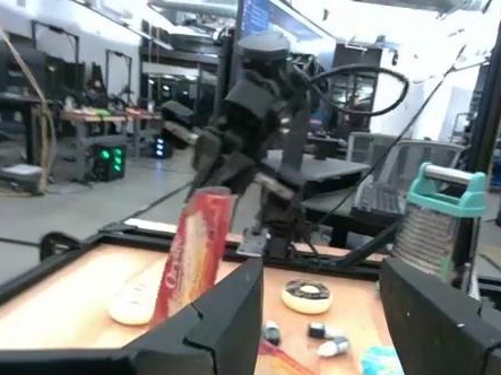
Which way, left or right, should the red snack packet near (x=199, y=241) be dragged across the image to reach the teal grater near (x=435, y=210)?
right
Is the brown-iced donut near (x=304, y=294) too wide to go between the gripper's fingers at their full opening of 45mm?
yes
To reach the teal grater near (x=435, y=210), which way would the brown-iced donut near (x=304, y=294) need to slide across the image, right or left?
right
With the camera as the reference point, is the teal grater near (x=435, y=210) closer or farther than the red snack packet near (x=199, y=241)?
farther
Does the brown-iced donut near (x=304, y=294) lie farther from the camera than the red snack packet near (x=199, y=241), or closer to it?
farther
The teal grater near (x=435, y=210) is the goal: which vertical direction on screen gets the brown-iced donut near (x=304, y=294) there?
up
